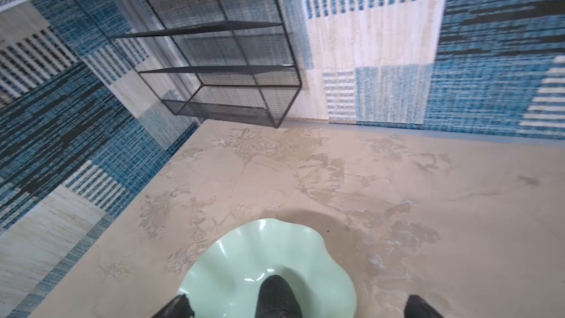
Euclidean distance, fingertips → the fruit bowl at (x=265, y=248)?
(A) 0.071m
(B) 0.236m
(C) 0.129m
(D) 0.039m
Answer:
B
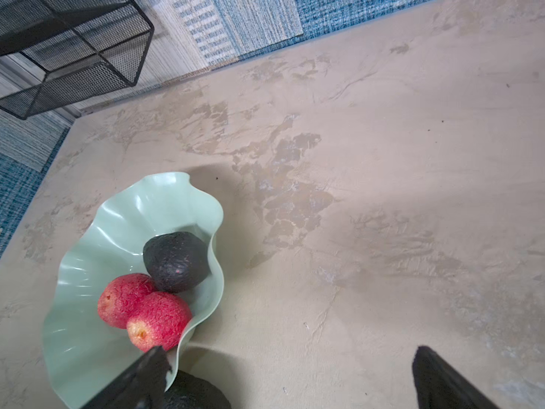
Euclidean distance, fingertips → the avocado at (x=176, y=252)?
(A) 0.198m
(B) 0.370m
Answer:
A
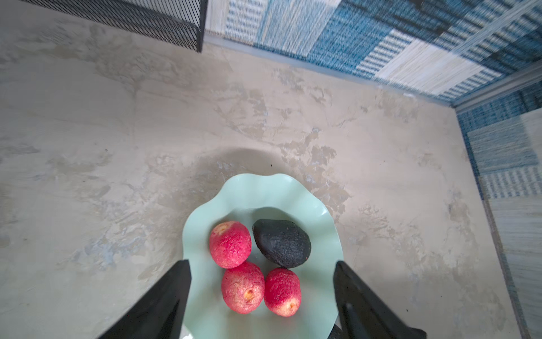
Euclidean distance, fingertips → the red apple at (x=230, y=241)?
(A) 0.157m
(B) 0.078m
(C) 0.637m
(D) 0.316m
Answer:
A
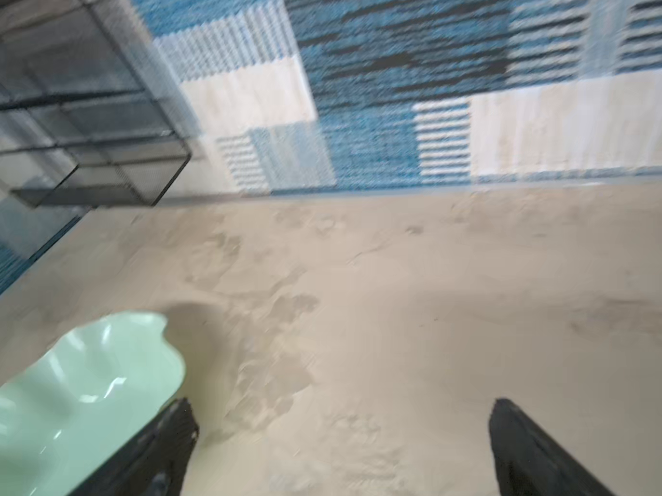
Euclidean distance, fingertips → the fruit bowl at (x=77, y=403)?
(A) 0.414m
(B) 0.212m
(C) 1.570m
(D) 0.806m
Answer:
A
